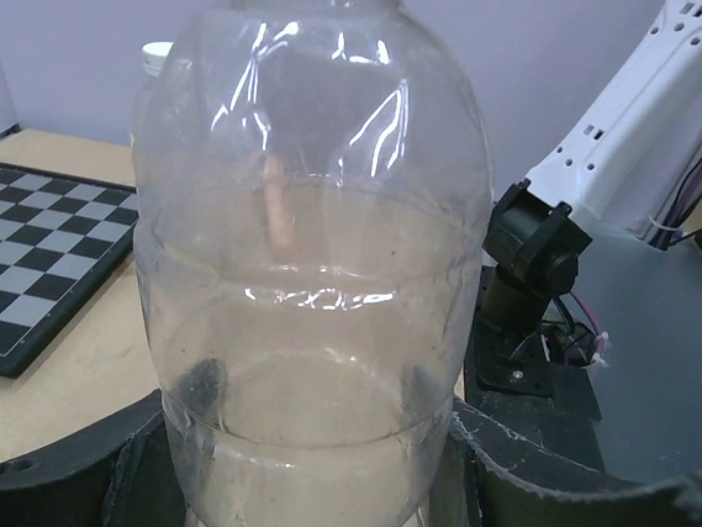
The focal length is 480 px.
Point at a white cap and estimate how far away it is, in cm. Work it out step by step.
Position in the image: (154, 52)
Endpoints: (145, 72), (159, 42)
Span in the image = sqrt((159 - 145)^2 + (72 - 42)^2) = 33 px
True span: about 2.7 cm
Depth = focal length * true span / span in the image = 480 * 2.7 / 33 = 39.3 cm
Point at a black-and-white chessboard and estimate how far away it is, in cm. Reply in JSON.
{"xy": [28, 240], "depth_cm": 51.0}
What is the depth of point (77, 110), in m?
0.764
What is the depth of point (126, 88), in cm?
72.5
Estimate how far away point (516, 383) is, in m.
0.452
